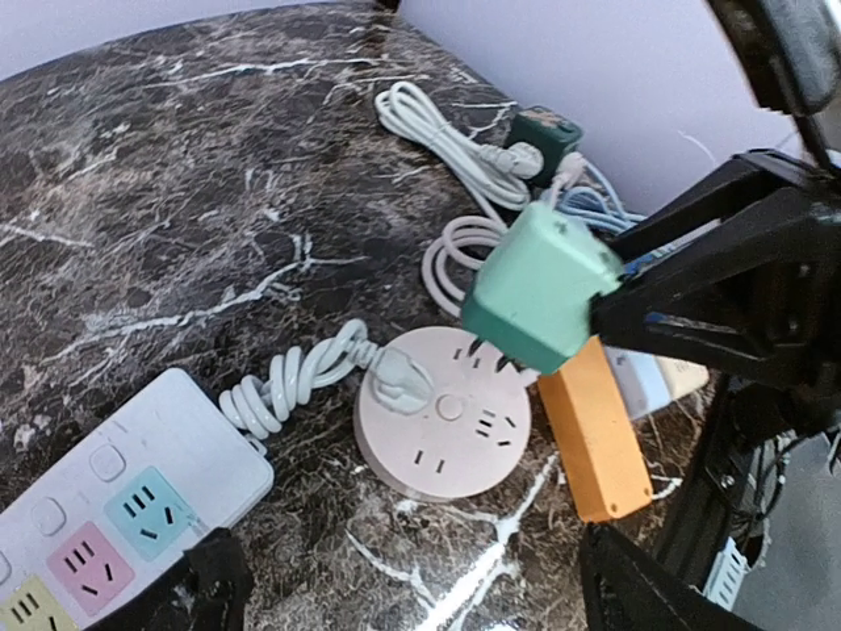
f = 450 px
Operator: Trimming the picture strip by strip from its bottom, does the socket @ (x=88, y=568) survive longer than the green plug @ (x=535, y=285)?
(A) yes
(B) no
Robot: (B)
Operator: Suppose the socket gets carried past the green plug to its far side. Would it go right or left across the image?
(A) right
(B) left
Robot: (A)
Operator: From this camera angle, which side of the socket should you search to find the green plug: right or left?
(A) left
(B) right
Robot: (B)
